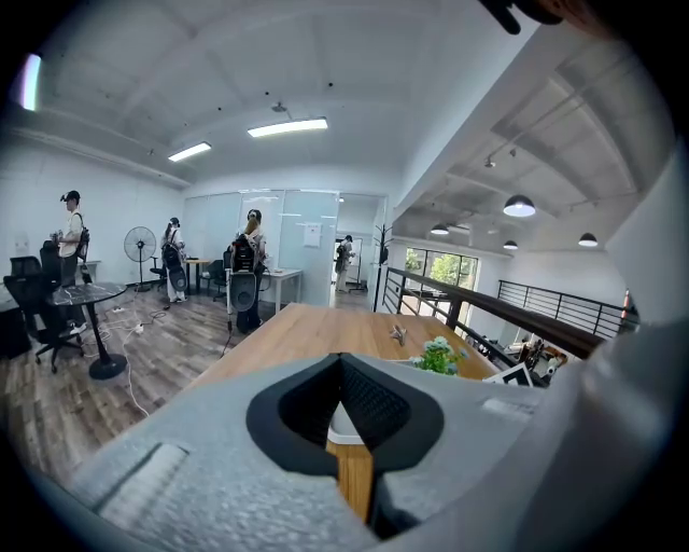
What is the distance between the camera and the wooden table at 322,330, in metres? The camera is 0.76 metres from the wooden table at 322,330.
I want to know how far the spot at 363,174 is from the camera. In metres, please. The depth is 2.93 metres.
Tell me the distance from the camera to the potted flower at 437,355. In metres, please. Roughly 0.30 metres from the viewpoint.
